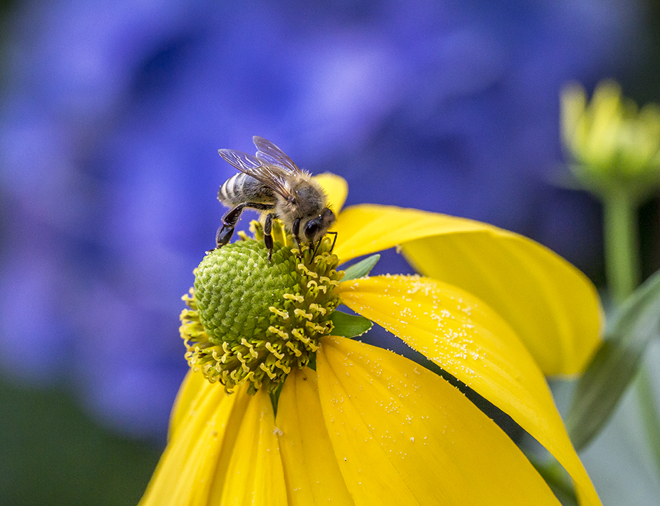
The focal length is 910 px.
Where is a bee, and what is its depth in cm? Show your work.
Pixel: (274, 195)
Edge pixels: (218, 152), (335, 232)
Size in pixels = √((335 − 218)² + (232 − 152)²) = 142 px
Actual size ≈ 1.3 cm
Depth = focal length × actual size ÷ size in pixels = 910 × 1.3 ÷ 142 = 8.3 cm
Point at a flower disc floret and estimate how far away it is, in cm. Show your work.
Pixel: (259, 312)
Edge pixels: (190, 363), (334, 255)
Size in pixels = √((334 − 190)² + (363 − 255)²) = 180 px
Actual size ≈ 1.6 cm
Depth = focal length × actual size ÷ size in pixels = 910 × 1.6 ÷ 180 = 8.1 cm
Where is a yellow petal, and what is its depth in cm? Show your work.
Pixel: (490, 276)
Edge pixels: (349, 207), (599, 331)
Size in pixels = √((599 − 349)² + (331 − 207)²) = 279 px
Actual size ≈ 2.6 cm
Depth = focal length × actual size ÷ size in pixels = 910 × 2.6 ÷ 279 = 8.5 cm
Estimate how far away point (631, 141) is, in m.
0.116
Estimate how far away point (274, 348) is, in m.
0.077
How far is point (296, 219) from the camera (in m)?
0.082
